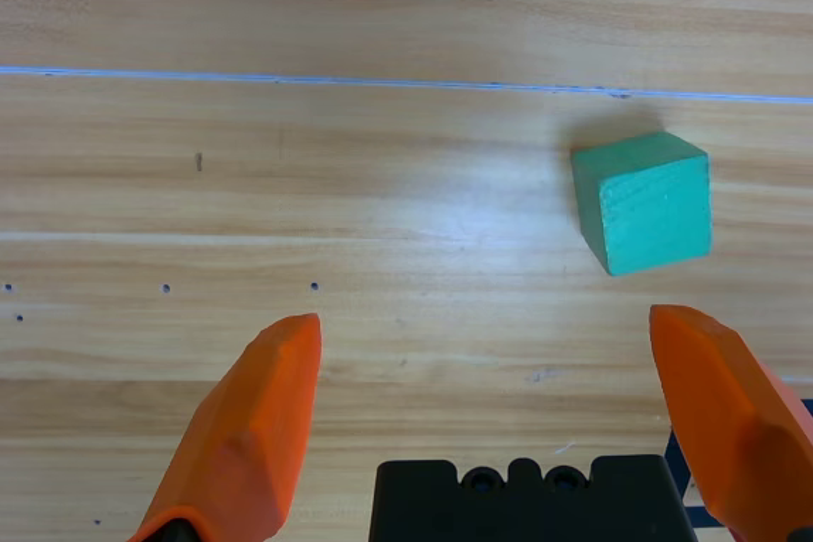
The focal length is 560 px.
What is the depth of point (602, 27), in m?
0.210
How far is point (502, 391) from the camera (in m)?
0.290
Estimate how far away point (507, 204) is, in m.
0.242
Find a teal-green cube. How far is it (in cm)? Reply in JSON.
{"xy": [643, 190], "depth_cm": 20.0}
